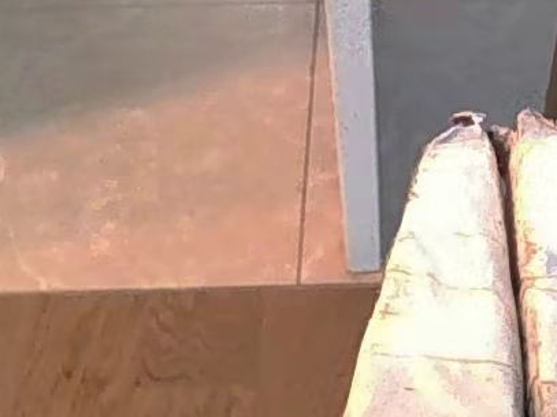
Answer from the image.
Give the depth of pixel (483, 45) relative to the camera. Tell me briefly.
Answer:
Somewhere near 140.6cm.
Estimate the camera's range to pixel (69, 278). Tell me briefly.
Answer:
Depth: 114.2cm.
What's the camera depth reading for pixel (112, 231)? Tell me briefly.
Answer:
I'd estimate 119.2cm.
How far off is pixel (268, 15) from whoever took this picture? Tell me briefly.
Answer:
Depth: 152.5cm.
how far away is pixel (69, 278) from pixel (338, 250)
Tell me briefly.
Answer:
Estimated: 33.2cm.
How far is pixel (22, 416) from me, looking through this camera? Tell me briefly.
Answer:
Depth: 100.8cm.
